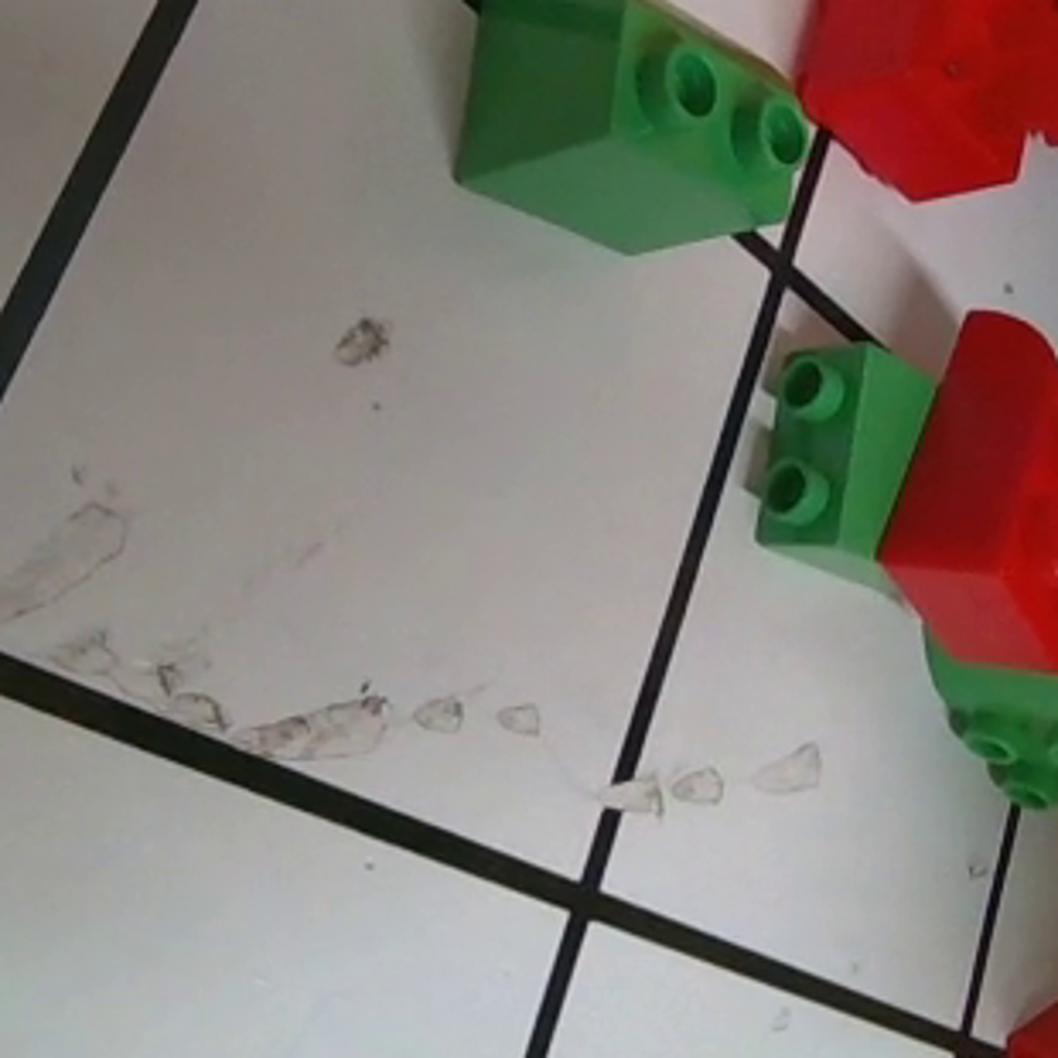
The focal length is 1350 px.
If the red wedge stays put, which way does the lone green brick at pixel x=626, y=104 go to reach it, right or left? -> Right.
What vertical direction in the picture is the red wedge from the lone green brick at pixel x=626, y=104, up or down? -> Down.
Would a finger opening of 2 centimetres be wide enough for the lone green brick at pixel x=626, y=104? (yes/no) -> No.
